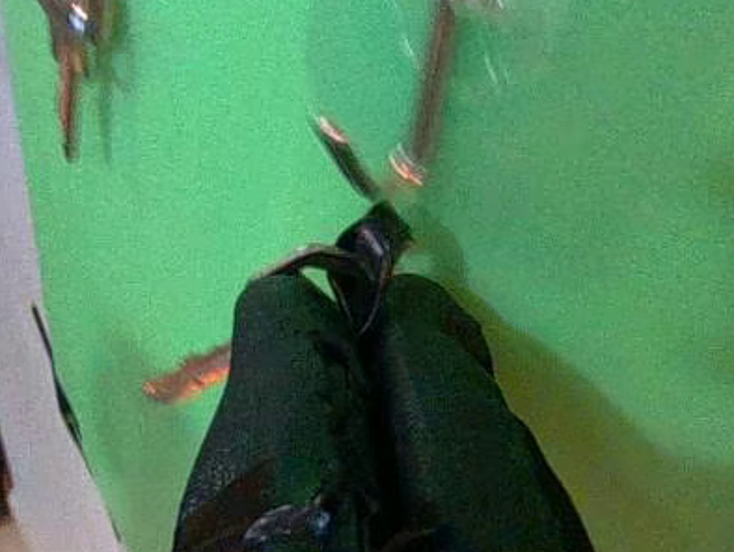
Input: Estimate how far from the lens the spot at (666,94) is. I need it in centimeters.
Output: The spot at (666,94) sits about 7.4 cm away.
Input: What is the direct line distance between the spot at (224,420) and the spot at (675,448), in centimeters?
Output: Looks like 4.9 cm.
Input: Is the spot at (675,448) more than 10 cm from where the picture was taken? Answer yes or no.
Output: No.
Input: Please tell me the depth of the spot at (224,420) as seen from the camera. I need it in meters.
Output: Looks like 0.070 m.
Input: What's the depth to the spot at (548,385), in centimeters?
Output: Roughly 9.7 cm from the viewpoint.
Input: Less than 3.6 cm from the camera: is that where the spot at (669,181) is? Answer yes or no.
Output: No.
